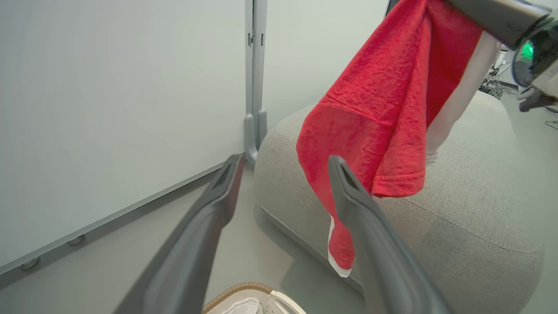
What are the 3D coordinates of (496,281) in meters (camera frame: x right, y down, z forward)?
(0.310, 0.191, 0.280)

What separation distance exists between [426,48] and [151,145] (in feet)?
2.00

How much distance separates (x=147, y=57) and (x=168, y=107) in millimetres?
127

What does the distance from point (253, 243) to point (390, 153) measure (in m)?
0.53

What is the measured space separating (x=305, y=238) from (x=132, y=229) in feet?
1.65

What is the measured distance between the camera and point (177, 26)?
48.6 cm

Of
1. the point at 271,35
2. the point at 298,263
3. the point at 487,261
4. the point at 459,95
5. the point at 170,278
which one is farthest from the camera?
the point at 271,35

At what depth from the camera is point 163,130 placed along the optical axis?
0.56m

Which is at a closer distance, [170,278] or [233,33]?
[170,278]

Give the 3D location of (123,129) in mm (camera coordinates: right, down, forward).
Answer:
(-372, -47, 490)

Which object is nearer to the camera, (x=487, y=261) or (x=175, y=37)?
(x=487, y=261)

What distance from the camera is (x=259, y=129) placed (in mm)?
845

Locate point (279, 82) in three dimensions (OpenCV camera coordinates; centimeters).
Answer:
(-0.3, -26.2, 83.2)

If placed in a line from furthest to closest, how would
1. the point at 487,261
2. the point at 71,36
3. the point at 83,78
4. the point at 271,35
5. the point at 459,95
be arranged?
1. the point at 271,35
2. the point at 83,78
3. the point at 71,36
4. the point at 487,261
5. the point at 459,95

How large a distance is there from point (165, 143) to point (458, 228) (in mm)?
666

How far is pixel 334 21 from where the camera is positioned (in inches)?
36.45

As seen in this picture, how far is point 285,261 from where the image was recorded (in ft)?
1.86

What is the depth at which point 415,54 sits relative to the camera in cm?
16.9

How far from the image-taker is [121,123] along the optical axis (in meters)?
0.48

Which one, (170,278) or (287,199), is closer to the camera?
(170,278)

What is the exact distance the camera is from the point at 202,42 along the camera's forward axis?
1.795ft

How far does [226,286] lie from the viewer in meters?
0.50

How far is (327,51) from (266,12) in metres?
0.42
